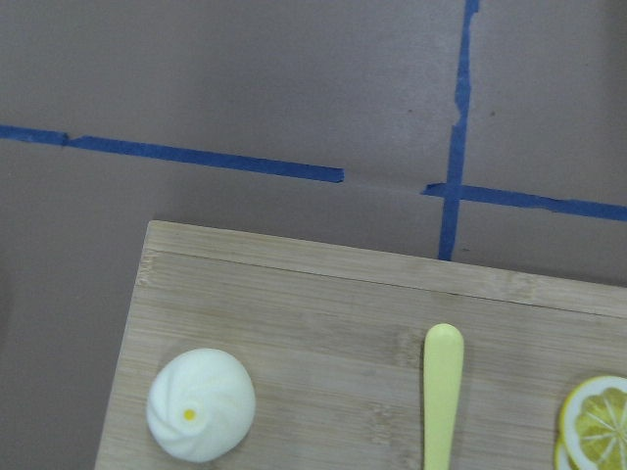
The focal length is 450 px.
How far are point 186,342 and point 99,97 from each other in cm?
18.5

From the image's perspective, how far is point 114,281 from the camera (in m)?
0.297

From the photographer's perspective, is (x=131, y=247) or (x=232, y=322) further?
(x=131, y=247)

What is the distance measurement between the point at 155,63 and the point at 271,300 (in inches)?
7.51

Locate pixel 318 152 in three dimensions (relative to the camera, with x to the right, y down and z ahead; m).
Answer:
(0.003, -0.055, 0.305)

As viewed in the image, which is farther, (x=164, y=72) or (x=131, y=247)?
(x=164, y=72)

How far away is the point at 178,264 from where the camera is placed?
0.282 metres

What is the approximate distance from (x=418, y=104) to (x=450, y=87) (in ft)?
0.080

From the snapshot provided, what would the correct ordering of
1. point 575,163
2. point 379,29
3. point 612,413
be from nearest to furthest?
1. point 612,413
2. point 575,163
3. point 379,29

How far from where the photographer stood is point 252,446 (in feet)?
0.841

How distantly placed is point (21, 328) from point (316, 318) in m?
0.195

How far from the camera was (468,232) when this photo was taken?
0.948 ft

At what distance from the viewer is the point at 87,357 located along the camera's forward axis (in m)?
0.289

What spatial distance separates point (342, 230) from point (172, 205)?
0.376ft

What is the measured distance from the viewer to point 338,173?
0.989ft

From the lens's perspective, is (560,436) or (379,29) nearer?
(560,436)

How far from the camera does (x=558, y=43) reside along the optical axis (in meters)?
0.308

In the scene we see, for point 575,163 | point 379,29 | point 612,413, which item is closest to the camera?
point 612,413

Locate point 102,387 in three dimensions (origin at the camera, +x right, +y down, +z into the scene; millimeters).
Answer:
(-134, 97, 285)

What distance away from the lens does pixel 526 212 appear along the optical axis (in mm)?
289

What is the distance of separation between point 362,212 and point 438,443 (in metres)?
0.142

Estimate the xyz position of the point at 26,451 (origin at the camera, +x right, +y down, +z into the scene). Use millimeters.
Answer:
(-179, 136, 280)

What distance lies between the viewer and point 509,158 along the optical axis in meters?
0.296
